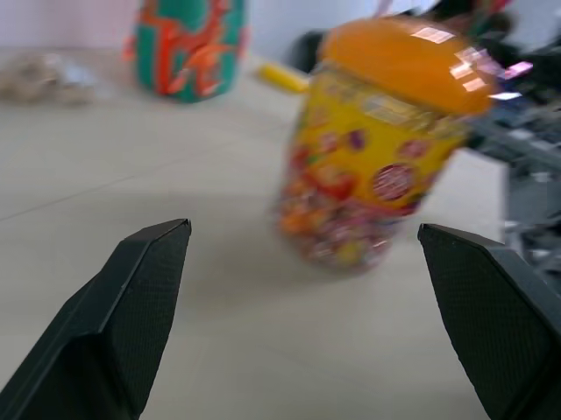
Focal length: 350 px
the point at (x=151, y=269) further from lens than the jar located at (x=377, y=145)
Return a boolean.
false

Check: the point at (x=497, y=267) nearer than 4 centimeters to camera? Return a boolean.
false

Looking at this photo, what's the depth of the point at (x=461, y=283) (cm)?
7.9 centimeters

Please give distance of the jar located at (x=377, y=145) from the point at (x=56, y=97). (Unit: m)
0.382 meters

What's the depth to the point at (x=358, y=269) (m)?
0.321 meters

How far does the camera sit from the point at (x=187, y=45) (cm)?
47.4 centimeters

